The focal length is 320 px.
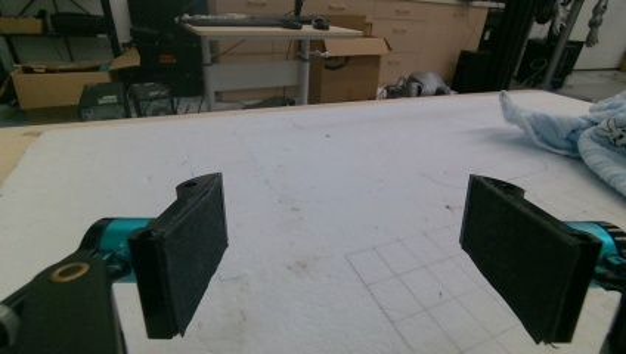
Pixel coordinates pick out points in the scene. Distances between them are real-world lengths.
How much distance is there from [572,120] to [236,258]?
365 millimetres

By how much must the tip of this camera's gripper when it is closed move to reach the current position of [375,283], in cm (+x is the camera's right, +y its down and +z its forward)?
(2.4, 5.0, 5.8)

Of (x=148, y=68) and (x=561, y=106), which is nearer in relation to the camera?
(x=561, y=106)

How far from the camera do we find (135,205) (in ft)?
0.728

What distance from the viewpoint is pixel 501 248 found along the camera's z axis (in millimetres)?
81

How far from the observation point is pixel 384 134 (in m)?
0.365

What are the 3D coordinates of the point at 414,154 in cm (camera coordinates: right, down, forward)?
(10.2, -2.3, 32.3)

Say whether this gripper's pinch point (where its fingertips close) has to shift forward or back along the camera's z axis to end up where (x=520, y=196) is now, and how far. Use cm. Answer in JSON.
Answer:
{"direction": "back", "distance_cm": 3.3}

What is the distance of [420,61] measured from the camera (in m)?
2.787

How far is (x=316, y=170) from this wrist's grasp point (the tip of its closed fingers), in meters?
0.168

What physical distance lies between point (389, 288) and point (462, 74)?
2.984 metres

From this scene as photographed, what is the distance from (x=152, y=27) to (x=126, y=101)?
982 mm

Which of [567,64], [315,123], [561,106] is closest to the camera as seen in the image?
[315,123]

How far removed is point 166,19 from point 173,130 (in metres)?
2.118

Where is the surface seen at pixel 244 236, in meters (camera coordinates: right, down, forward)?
(-0.043, 0.037, 0.200)

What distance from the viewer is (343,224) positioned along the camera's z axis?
0.707 ft

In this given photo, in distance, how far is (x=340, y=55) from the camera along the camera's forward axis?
2.237 meters

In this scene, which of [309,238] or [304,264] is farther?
[309,238]

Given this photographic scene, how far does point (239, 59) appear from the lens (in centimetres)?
212.8

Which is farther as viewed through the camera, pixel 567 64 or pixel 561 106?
pixel 567 64

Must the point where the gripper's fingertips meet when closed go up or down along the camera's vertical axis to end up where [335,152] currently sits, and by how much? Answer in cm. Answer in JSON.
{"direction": "up", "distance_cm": 3.1}

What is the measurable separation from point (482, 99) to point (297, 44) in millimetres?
1781

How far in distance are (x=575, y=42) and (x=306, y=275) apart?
12.452 ft

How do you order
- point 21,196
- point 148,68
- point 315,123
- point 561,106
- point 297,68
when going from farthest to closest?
point 148,68 → point 297,68 → point 561,106 → point 315,123 → point 21,196

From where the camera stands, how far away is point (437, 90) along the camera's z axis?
2.353 metres

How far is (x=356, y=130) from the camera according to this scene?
37.3 centimetres

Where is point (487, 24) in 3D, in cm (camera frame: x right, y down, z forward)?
(156.9, -137.3, 285.5)
